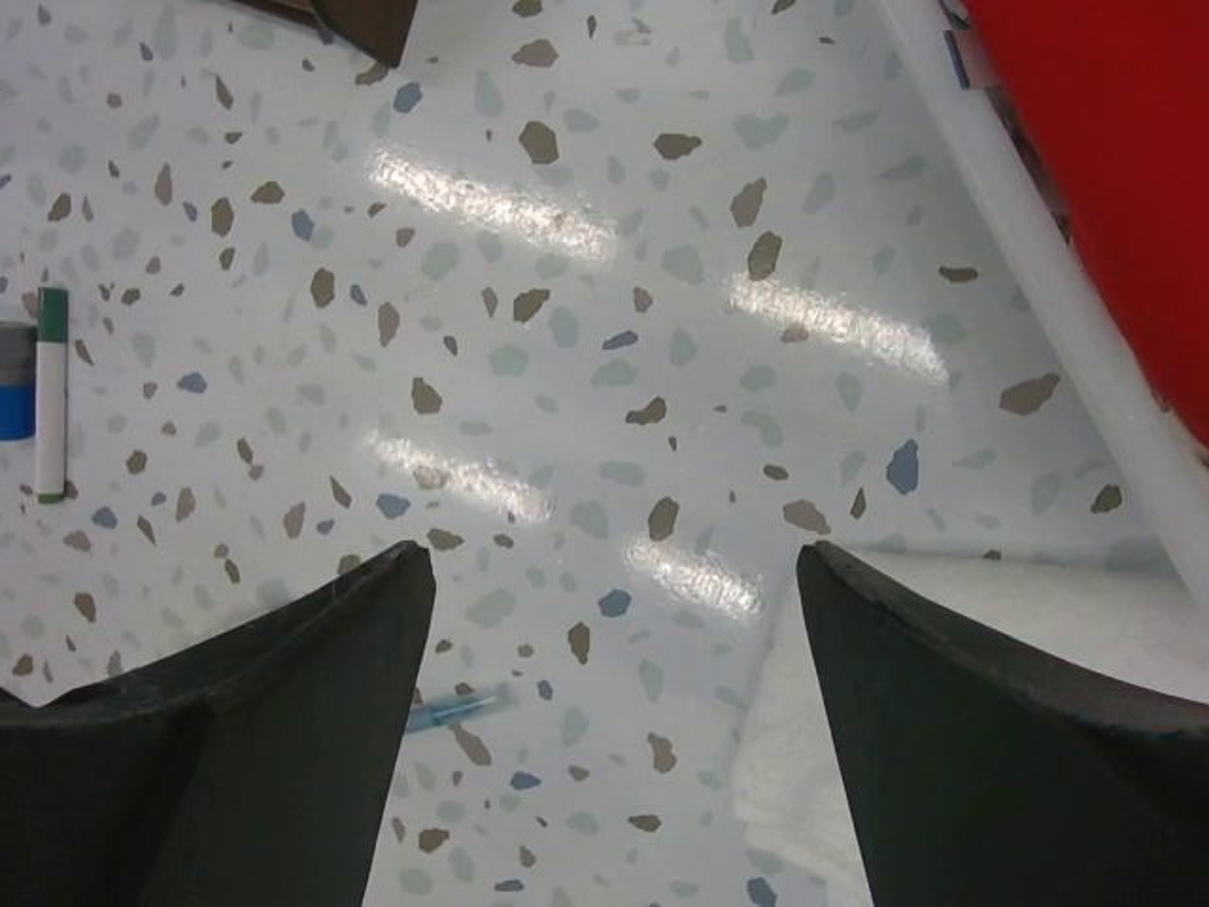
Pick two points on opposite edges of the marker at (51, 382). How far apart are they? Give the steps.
Actual span ≈ 12.2 cm
Edge pixels: (49, 503), (53, 288)
Span in the image = √((53 - 49)² + (503 - 288)²) = 215 px
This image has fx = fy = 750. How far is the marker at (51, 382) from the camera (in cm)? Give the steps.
Depth = focal length × actual span / span in the image = 750 × 12.2 / 215 = 42.6 cm
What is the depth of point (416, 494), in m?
0.363
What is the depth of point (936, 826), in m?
0.085
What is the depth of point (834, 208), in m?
0.296
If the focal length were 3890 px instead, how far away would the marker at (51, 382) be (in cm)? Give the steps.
Depth = focal length × actual span / span in the image = 3890 × 12.2 / 215 = 220.7 cm
